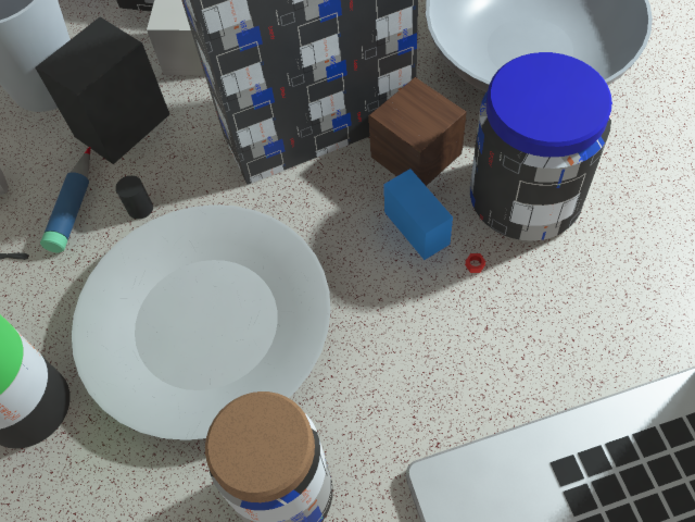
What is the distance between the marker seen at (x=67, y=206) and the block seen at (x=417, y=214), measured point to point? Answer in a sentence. That's roughly 26.9 cm.
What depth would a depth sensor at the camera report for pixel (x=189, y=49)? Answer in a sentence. I'd estimate 66.2 cm.
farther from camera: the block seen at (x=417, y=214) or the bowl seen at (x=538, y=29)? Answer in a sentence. It's the bowl.
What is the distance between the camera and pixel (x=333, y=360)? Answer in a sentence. It's about 54.8 cm away.
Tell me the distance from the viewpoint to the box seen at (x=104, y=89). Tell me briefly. Around 59.1 cm.
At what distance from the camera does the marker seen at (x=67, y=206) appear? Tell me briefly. Around 60.7 cm.
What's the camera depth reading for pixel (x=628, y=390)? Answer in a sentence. It's roughly 51.2 cm from the lens.
